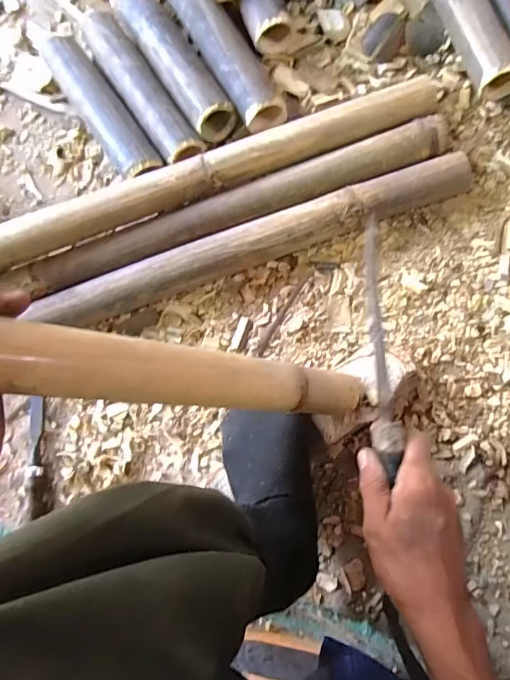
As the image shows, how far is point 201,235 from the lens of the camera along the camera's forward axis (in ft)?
1.978

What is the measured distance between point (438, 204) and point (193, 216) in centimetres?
32.0

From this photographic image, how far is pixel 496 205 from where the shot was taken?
57.0 centimetres

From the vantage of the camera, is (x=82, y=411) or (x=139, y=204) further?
(x=82, y=411)

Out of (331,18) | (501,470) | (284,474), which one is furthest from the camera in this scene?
(331,18)

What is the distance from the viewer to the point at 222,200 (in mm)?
590

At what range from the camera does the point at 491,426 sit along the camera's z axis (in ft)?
1.787

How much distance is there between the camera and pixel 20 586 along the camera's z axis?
19.8 centimetres

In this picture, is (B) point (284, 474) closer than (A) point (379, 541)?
No

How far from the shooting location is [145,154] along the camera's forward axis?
0.612 m

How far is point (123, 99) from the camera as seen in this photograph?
2.075 ft

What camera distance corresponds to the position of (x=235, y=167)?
1.878ft

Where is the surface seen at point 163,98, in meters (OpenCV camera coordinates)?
(-0.116, -0.319, 0.622)

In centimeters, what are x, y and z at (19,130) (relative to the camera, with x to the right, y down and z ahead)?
(-33.5, -30.5, 71.2)

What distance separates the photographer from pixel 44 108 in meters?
0.701

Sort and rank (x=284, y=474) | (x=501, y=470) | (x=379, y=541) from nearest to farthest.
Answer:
(x=379, y=541) → (x=284, y=474) → (x=501, y=470)

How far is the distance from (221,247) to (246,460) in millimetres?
252

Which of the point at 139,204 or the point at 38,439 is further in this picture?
the point at 38,439

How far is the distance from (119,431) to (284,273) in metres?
0.293

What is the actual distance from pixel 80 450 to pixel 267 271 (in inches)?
12.94

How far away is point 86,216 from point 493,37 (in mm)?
538

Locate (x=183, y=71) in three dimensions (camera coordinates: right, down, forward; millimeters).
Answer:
(-89, -347, 603)

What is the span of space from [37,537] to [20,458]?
0.490 meters
